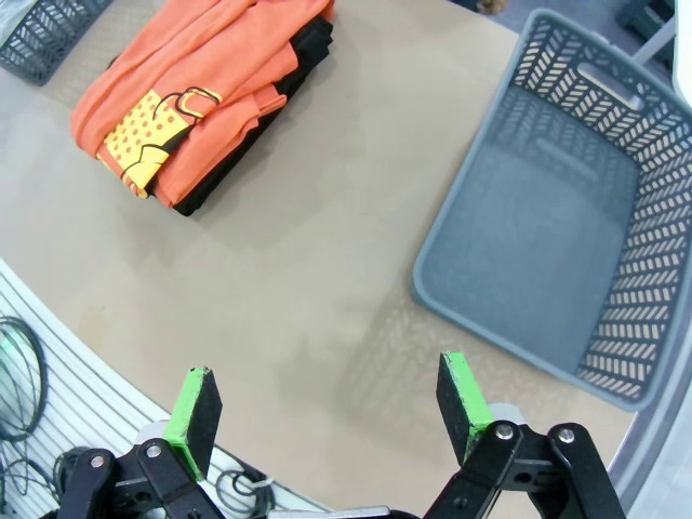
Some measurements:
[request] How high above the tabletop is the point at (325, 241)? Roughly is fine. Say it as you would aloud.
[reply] zero centimetres
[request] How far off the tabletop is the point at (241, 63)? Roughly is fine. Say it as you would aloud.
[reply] eight centimetres
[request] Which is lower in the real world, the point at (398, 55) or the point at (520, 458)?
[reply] the point at (398, 55)
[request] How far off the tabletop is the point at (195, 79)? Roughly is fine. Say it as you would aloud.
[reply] nine centimetres
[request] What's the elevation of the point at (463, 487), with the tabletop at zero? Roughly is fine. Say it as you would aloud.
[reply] twenty-nine centimetres
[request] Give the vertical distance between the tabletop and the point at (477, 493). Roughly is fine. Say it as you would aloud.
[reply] thirty centimetres
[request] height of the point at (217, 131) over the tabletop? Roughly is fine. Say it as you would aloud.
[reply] eight centimetres
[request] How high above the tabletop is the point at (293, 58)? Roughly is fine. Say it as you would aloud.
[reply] six centimetres
